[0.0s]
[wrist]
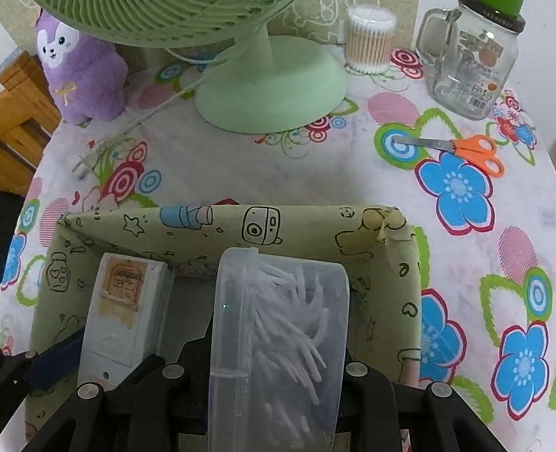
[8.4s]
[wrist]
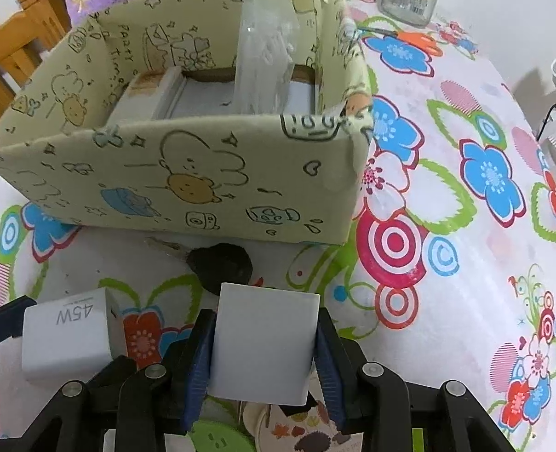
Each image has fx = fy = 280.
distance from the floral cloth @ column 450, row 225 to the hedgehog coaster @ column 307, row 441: 16.6 cm.
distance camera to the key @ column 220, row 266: 16.2 cm.
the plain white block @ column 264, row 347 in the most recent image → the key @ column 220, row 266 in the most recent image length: 7.3 cm.
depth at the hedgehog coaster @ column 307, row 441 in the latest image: 11.7 cm.
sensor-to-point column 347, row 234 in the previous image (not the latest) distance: 11.5 cm.
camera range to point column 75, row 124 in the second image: 16.0 cm.
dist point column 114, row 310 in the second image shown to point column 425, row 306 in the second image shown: 17.8 cm.
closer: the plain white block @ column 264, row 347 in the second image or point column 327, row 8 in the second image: The plain white block @ column 264, row 347 in the second image.
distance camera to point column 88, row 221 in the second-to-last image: 13.3 cm.
